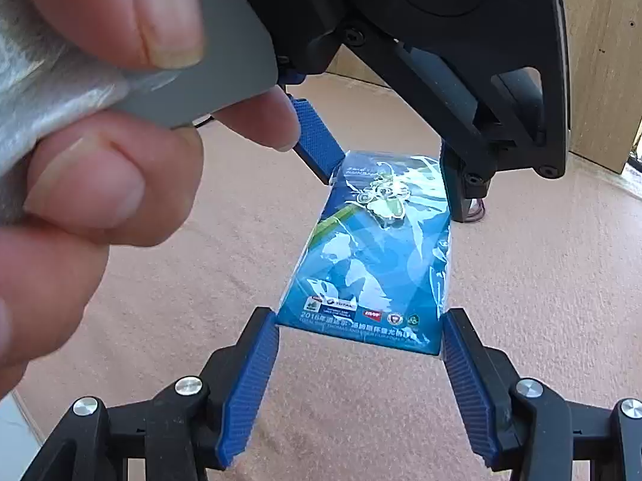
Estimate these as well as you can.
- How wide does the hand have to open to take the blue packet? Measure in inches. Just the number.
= 2.1
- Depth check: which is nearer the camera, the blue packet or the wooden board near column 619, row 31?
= blue packet
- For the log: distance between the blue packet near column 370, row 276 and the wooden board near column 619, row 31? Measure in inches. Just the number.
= 17.9
